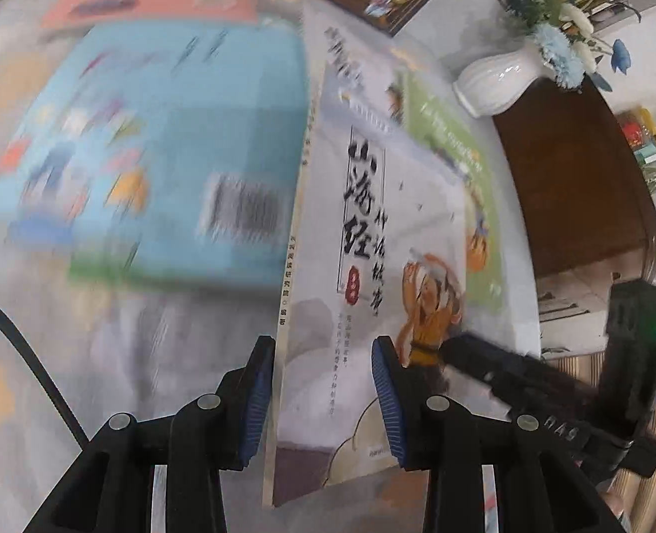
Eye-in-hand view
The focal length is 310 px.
<question>distance camera point [391, 268]
Use m. Leave out the unit.</question>
<answer>0.175</answer>
<question>Estimate depth: point [230, 19]. Use m. Leave out the unit.</question>
<answer>0.160</answer>
<question>When you look at this photo, can you tell me which of the two, point [394, 108] or point [357, 90], is positioned farther away from the camera that took it?</question>
<answer>point [394, 108]</answer>
